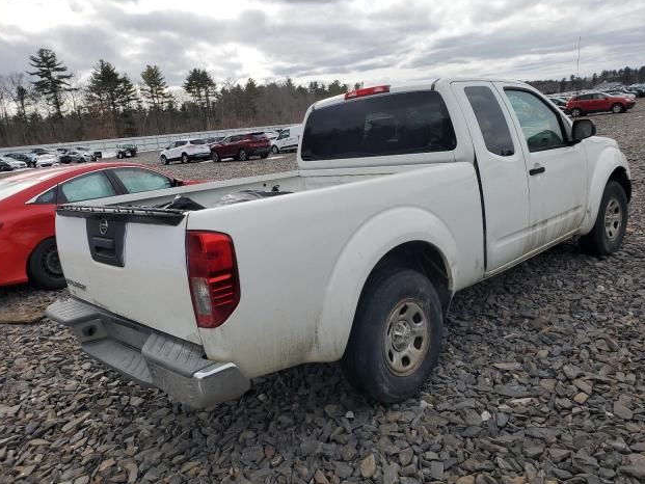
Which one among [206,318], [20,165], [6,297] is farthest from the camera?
[20,165]

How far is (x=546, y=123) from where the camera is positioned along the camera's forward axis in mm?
4252

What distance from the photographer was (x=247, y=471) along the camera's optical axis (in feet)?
8.07

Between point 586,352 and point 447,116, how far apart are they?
192 cm

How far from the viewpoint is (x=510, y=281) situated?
4.68 meters

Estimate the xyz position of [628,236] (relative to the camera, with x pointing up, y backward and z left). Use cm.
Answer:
(7, -582, -375)

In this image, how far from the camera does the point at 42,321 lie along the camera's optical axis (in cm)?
487

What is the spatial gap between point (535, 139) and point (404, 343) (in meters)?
2.26

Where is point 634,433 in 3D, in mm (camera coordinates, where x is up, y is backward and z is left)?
(-997, -2470, -1621)

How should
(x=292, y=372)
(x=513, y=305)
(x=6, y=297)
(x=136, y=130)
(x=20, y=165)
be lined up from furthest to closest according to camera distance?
(x=136, y=130) > (x=20, y=165) > (x=6, y=297) > (x=513, y=305) > (x=292, y=372)

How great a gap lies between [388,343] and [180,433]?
1.36 metres

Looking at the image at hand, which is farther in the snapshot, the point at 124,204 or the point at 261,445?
the point at 124,204

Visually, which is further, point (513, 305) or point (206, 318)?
point (513, 305)

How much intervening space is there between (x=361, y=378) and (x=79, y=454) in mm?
1698

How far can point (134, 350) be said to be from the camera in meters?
2.68

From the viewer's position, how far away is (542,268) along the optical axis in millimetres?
4942

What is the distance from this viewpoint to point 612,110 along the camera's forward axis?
3555 centimetres

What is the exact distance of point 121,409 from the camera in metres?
3.16

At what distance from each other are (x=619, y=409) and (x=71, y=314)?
324 cm

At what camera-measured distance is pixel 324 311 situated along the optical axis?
239 cm

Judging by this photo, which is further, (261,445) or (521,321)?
(521,321)

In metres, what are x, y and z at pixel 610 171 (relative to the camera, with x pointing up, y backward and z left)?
(0.71, -4.83, -2.92)

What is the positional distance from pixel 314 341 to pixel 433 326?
0.95m
